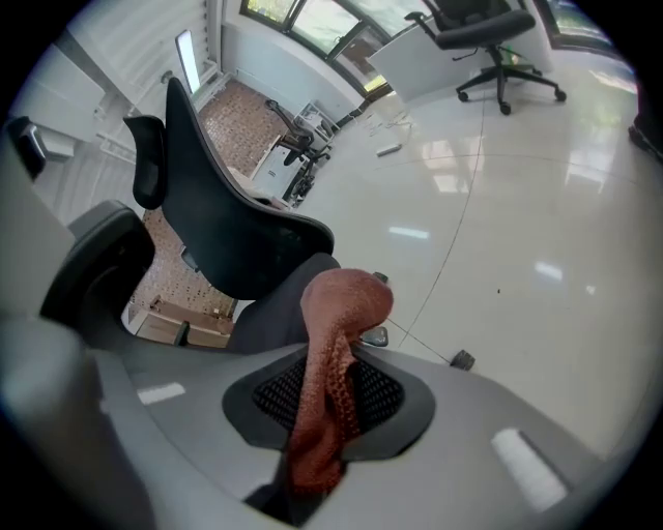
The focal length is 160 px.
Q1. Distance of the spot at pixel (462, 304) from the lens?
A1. about 373mm

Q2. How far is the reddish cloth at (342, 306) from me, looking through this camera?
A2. about 102mm

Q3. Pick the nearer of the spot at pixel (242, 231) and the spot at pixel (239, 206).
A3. the spot at pixel (239, 206)

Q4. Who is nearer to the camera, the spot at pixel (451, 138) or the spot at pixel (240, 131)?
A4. the spot at pixel (451, 138)

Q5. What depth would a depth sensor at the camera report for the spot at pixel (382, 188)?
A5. about 848mm

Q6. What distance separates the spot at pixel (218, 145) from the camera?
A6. about 2067mm

